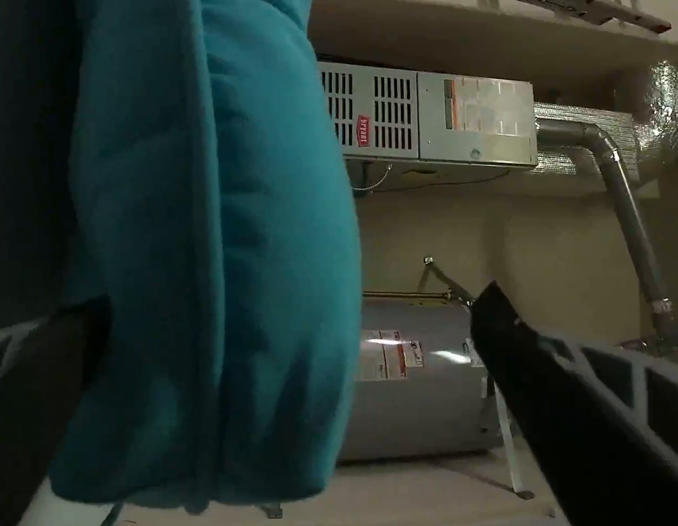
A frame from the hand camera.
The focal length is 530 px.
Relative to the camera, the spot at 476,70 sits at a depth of 2.48 metres.
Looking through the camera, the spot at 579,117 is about 2.22 metres away.
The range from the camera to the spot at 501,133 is 1.94 metres.
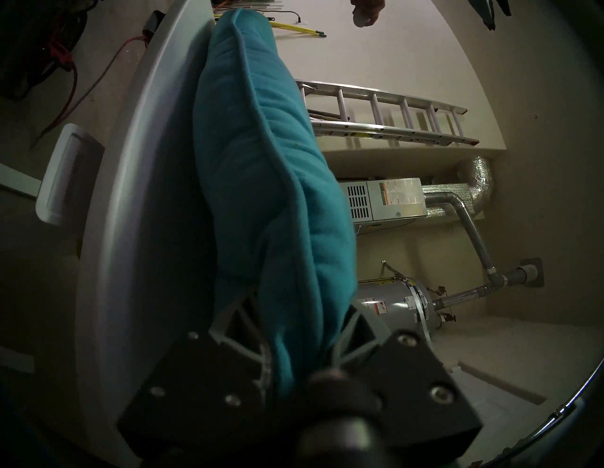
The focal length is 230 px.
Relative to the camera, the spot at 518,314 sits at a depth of 1.95 metres.
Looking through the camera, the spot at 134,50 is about 1.17 metres away.
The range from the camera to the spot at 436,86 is 2.04 metres.
